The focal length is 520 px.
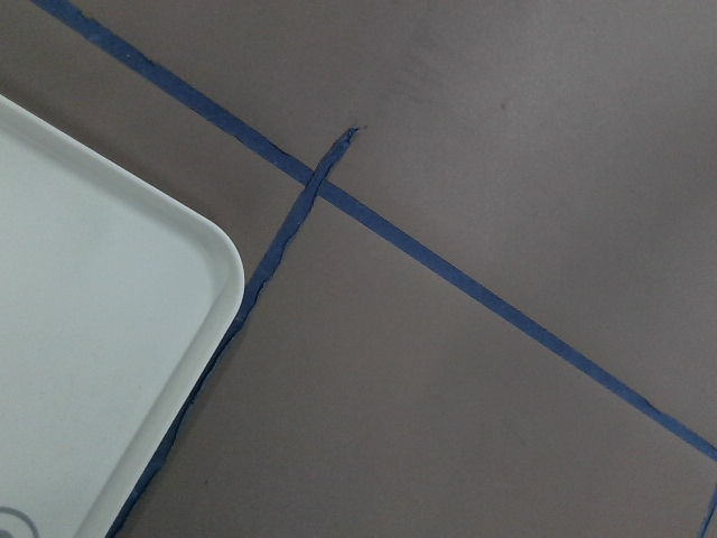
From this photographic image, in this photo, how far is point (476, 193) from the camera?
323mm

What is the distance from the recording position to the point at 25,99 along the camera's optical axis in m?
0.232

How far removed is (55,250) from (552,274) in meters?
0.288

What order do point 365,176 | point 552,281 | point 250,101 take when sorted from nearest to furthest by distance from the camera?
1. point 250,101
2. point 365,176
3. point 552,281

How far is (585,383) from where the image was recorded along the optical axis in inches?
14.10

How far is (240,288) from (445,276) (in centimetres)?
12.5

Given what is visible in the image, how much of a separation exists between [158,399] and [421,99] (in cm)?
21.8

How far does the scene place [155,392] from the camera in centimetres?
25.2

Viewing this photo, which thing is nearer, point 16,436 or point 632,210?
point 16,436

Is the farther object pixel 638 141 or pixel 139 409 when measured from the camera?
pixel 638 141

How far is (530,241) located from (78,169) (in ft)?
0.857

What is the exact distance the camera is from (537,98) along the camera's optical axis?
0.339 meters

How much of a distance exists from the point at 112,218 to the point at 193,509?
0.150m

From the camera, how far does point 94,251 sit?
9.54 inches

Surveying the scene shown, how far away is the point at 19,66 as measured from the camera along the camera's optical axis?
0.232 m

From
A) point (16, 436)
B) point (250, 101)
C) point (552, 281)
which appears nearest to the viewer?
point (16, 436)

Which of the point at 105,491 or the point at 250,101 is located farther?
the point at 250,101

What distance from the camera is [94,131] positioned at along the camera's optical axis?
24.3 centimetres

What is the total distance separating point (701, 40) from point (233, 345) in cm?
41.3

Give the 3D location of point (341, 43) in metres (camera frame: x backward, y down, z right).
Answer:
(-0.288, -0.127, -0.010)

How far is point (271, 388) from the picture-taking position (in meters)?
0.277

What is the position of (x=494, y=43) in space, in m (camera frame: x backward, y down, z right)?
(-0.326, -0.143, 0.085)

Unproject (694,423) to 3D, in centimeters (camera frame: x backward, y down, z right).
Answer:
(-40.0, 11.7, 25.8)
